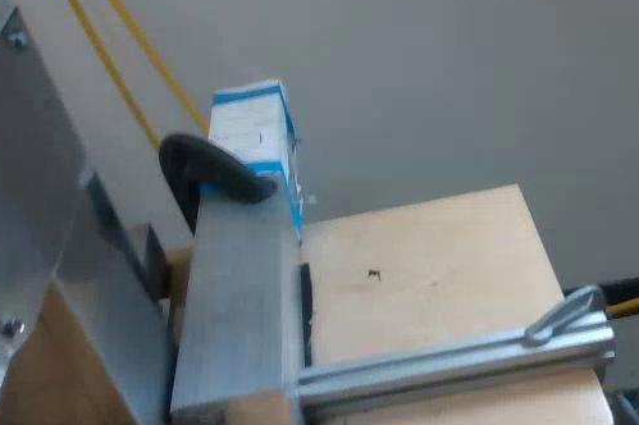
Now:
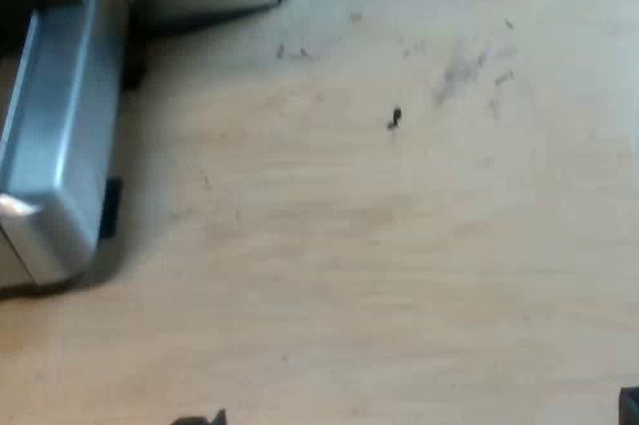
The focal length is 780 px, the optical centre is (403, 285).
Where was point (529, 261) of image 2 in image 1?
out of view
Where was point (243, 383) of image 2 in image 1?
out of view
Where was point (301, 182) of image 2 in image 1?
out of view
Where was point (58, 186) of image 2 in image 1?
out of view
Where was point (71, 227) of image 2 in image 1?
out of view
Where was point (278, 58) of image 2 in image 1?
out of view
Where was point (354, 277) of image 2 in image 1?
out of view
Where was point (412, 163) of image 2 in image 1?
out of view
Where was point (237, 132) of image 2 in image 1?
out of view
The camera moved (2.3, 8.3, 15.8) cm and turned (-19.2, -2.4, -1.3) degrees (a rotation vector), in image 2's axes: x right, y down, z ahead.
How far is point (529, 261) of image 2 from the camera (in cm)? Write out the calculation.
Same point in image 1: out of view, so can't triangulate
Estimated depth ≈ 32.6 cm
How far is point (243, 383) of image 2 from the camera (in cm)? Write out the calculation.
Same point in image 1: out of view, so can't triangulate
Estimated depth ≈ 31.8 cm
